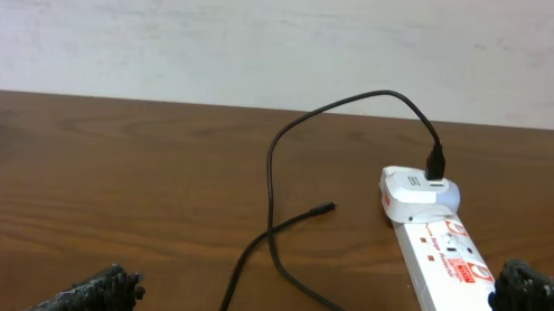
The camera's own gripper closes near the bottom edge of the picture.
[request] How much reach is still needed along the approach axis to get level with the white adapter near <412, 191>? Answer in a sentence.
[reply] Projected onto the approach axis, the distance from the fingertips to the white adapter near <412, 191> comes to 9.2 inches.
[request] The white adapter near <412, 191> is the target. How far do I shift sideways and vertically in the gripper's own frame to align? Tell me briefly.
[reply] It's 3.9 inches to the right and 3.7 inches down.
